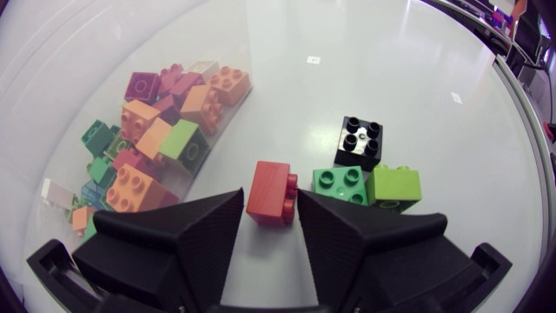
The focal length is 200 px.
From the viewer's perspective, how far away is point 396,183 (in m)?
0.09

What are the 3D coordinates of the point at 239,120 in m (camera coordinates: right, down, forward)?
(-0.028, -0.019, 0.176)

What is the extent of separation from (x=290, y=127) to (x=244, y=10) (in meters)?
0.11

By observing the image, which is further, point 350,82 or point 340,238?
point 350,82

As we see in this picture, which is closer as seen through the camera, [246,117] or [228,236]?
[228,236]

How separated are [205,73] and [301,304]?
157 mm

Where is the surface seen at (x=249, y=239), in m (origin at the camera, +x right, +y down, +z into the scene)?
(-0.013, 0.063, 0.117)

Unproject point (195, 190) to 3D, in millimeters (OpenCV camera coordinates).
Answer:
(-57, 37, 140)

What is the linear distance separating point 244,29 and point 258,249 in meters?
0.17

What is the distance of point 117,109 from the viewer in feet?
0.20

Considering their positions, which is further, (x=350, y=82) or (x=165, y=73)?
(x=350, y=82)

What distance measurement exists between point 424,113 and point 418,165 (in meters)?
0.07

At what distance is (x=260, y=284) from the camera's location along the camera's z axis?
98mm

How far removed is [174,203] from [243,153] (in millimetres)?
66

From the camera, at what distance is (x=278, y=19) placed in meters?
0.31

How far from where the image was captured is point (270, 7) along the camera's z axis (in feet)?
1.21

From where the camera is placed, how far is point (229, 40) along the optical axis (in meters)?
0.13

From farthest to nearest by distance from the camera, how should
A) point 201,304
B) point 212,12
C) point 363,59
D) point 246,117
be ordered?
point 363,59 → point 246,117 → point 212,12 → point 201,304

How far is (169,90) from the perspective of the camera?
0.298ft

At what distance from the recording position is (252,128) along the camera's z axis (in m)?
0.17

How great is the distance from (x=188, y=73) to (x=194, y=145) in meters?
0.05

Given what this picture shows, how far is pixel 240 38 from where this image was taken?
14.4 centimetres

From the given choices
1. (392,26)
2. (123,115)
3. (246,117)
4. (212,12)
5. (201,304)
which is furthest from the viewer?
(392,26)
